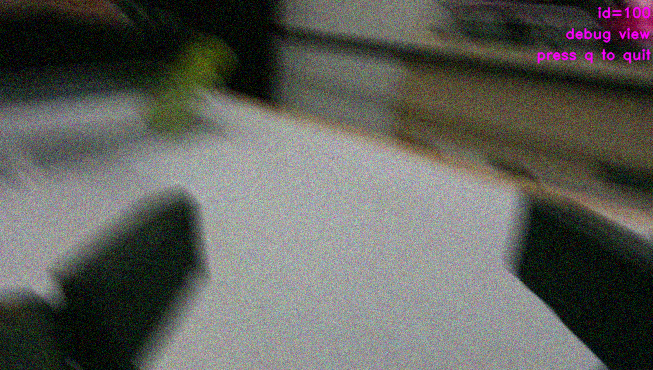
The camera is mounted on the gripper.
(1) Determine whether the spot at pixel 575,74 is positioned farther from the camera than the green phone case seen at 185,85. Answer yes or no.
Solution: Yes.
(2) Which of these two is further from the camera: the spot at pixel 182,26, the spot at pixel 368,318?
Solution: The spot at pixel 182,26.
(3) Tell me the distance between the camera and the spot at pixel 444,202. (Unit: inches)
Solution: 14.1 inches.
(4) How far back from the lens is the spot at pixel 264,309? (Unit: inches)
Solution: 8.2 inches.
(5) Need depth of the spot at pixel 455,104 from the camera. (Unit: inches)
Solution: 56.0 inches.
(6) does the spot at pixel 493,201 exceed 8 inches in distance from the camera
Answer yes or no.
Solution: Yes.
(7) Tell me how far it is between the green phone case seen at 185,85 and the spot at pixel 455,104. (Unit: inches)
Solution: 49.5 inches.
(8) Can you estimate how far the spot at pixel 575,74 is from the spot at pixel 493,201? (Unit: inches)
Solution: 31.1 inches.
